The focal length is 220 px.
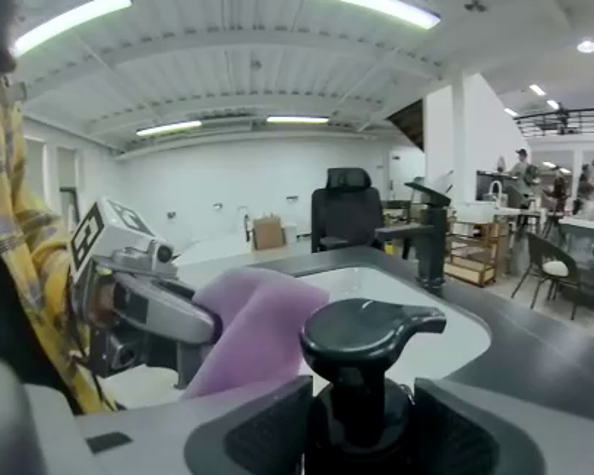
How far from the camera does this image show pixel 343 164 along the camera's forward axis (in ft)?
18.622

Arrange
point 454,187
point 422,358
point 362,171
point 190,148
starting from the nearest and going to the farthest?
point 422,358, point 362,171, point 454,187, point 190,148

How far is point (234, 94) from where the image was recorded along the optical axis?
3767 mm

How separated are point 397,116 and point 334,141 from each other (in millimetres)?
1770

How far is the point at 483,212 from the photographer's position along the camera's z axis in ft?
5.567

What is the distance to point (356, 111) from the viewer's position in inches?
172.90

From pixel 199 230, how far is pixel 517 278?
6.464m

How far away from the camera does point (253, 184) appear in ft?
18.712

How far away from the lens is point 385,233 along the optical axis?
1.240 feet

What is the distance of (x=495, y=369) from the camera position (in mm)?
145

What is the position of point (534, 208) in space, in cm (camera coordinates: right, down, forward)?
(373.4, -66.7, 228.0)

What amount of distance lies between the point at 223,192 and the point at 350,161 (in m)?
3.299

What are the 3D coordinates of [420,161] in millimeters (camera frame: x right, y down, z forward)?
(3349, -2290, 5528)

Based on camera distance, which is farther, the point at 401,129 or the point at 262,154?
the point at 262,154

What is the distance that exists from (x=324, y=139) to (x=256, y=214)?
253.7cm

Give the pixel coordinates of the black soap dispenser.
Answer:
(366, 335)

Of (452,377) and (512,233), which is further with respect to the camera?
(512,233)

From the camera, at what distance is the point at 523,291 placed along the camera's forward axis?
56.34 inches
